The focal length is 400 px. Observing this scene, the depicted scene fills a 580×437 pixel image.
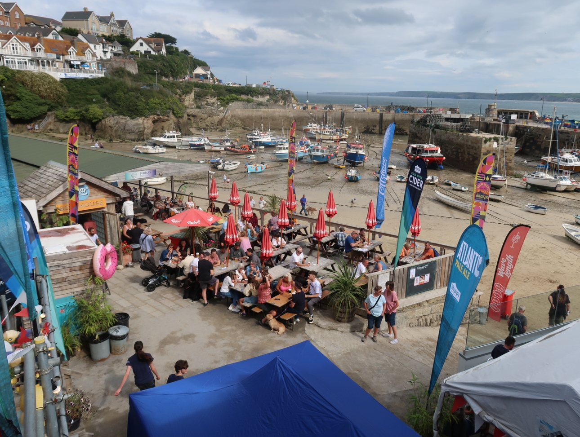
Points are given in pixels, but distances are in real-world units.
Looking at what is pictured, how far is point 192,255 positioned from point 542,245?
1653cm

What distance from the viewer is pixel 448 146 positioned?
161 ft

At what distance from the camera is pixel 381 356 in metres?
7.71

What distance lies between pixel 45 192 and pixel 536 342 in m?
11.8

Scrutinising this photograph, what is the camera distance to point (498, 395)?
13.4 feet

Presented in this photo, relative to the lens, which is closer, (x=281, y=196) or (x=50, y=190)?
(x=50, y=190)

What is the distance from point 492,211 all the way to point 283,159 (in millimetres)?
26088

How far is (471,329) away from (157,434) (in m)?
4.54

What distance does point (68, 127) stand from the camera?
54156 millimetres

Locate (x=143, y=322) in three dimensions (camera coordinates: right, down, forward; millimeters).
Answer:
(-3108, 2215, 8547)

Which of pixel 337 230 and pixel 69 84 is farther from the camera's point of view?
pixel 69 84

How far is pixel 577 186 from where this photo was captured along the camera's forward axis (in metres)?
33.2

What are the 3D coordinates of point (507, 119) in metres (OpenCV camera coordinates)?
(33.58, -15.35, 62.16)

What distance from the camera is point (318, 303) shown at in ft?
31.6

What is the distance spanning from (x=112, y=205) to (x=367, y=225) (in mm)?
7896

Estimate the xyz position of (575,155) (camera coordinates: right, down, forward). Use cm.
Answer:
(3066, -680, 4319)

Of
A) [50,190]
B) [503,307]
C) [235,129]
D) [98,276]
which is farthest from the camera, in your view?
[235,129]

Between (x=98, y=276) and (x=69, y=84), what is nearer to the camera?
(x=98, y=276)

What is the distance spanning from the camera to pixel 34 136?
44.0 meters

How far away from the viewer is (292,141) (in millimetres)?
16172

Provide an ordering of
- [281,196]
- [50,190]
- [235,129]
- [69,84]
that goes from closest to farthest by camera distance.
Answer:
[50,190] → [281,196] → [69,84] → [235,129]

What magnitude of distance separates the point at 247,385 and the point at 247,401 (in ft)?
0.88

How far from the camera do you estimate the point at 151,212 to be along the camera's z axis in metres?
17.5
